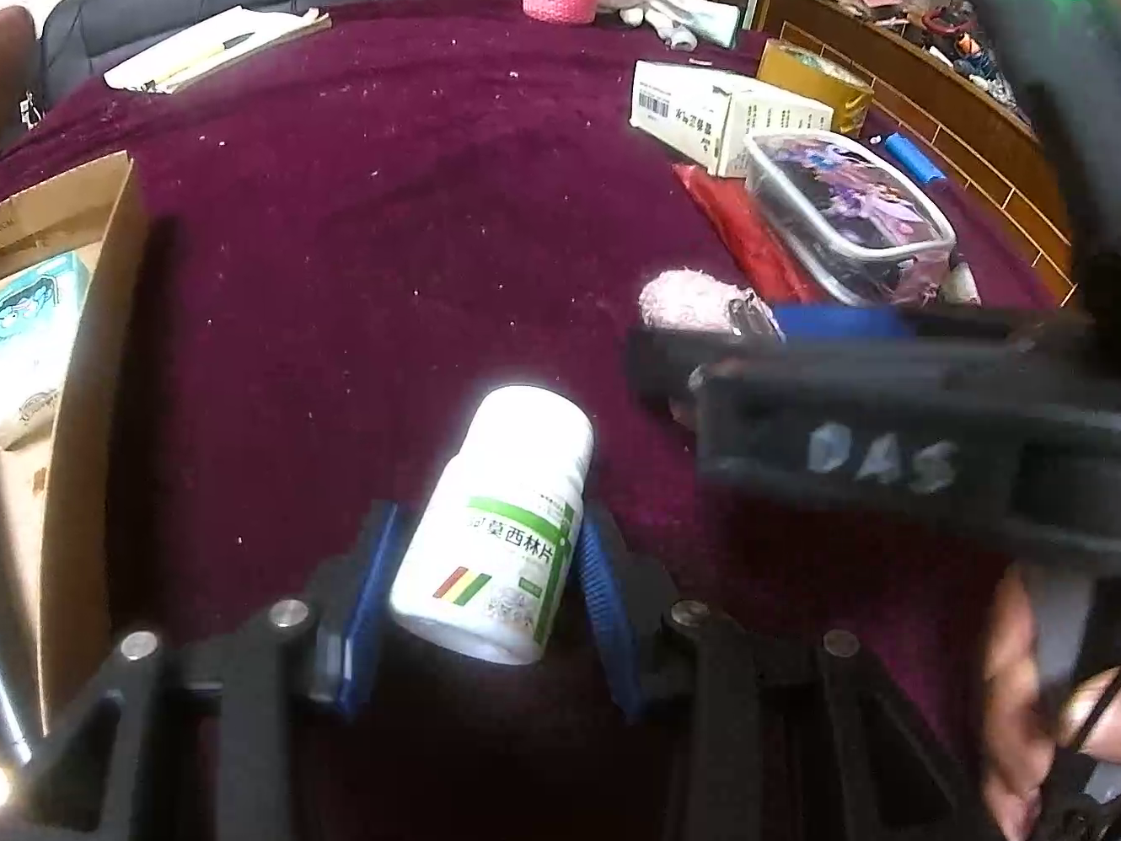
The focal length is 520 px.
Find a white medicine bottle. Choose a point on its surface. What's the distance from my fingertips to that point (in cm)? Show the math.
Where the fingertips would meet: at (489, 511), depth ≈ 13.1 cm
White medicine bottle: at (500, 534), depth ≈ 9.5 cm
Ahead = object depth - fingertip depth = 9.5 - 13.1 = -3.6 cm
Right of the fingertips ≈ 0.2 cm
Down from the fingertips ≈ -0.5 cm
Total distance = sqrt(ahead^2 + right^2 + down^2) = sqrt((-3.6)^2 + 0.2^2 + (-0.5)^2) = 3.6 cm
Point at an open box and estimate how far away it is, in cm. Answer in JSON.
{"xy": [96, 281], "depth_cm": 13.0}
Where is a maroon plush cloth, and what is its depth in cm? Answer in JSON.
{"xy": [366, 215], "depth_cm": 20.8}
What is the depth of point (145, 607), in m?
0.105
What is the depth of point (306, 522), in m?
0.126
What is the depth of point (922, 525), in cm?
12.8
